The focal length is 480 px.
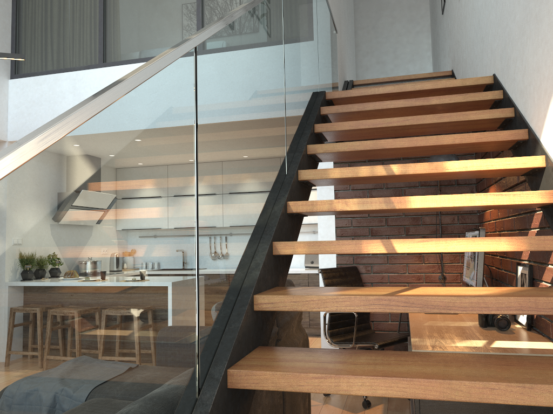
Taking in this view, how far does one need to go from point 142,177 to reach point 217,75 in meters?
0.57

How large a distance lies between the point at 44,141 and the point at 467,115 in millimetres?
2408

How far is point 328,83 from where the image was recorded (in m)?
3.87

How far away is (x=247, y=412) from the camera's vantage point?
146 cm

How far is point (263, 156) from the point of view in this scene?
1921 millimetres

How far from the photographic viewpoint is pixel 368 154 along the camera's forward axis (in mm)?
2661

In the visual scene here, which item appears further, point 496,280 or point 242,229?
point 496,280

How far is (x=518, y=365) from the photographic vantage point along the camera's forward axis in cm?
129

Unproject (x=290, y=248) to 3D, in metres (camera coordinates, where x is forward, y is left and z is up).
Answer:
(1.81, -0.05, -0.16)

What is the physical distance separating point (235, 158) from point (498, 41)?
2186 millimetres

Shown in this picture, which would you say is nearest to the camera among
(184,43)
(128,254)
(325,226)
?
(128,254)

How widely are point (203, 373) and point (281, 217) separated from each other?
2.76 ft

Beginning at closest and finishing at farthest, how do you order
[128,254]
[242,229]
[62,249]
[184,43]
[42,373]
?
1. [42,373]
2. [62,249]
3. [128,254]
4. [184,43]
5. [242,229]

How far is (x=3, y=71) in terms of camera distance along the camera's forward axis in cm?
529

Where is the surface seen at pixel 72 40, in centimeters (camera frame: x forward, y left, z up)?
(524, 224, 183)

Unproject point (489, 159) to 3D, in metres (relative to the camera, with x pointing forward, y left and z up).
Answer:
(2.12, -0.94, 0.21)

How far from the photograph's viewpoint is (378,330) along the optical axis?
4.18 metres

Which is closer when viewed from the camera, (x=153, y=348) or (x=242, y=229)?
(x=153, y=348)

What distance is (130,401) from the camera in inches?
36.6

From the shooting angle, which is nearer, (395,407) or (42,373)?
(42,373)

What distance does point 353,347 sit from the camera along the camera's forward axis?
4.22 m

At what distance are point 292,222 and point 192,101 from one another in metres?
1.02

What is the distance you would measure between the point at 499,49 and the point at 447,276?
1.92m
